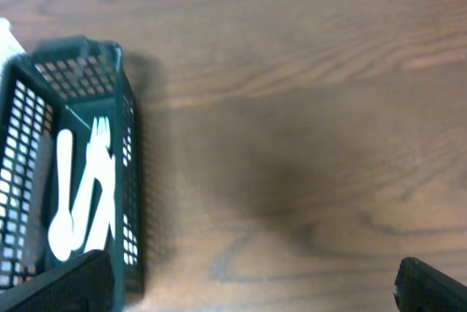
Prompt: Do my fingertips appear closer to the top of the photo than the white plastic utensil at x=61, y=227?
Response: no

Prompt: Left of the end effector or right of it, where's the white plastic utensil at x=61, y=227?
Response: left

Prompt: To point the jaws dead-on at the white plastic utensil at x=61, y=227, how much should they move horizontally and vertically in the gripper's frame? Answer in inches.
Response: 8.3 left / 4.9 down

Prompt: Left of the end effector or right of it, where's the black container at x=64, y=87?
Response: left

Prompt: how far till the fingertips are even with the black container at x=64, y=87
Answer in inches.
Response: 12.2

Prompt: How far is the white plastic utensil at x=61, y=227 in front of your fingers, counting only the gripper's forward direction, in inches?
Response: 7.8

